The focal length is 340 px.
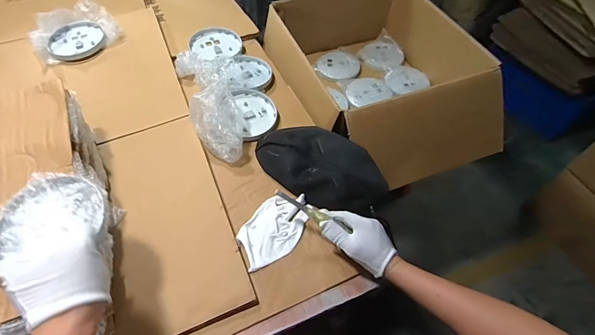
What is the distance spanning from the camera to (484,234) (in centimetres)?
124.3

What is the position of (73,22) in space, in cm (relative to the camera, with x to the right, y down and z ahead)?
(-58.6, -37.9, 88.4)

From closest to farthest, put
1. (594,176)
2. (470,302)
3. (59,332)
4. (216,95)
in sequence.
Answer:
(59,332), (470,302), (216,95), (594,176)

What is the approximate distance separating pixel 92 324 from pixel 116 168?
0.38 m

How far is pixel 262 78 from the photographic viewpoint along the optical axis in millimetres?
832

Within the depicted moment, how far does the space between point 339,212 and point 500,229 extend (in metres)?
0.96

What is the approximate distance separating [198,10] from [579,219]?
52.91 inches

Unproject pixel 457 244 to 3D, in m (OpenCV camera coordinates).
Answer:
(0.617, 0.298, 1.295)

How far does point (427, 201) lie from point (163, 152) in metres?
1.03

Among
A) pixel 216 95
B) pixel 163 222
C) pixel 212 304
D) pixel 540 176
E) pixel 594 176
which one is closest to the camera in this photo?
pixel 212 304

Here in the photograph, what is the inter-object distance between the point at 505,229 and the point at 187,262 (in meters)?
1.16

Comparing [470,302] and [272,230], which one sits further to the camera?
[272,230]

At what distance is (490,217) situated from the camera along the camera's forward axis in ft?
4.06

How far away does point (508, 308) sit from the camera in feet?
1.36

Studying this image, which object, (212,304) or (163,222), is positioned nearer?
(212,304)

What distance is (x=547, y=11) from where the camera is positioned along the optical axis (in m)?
1.31

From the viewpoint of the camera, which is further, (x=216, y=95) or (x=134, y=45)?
(x=134, y=45)

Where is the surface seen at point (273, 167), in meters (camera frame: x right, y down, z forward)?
(-0.046, 0.000, 0.663)

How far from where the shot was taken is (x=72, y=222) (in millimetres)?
425

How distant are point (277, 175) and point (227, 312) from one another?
260 millimetres

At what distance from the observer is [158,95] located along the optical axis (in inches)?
30.38

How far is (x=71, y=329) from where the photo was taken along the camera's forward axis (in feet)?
1.09

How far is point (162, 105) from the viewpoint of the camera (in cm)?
75.8
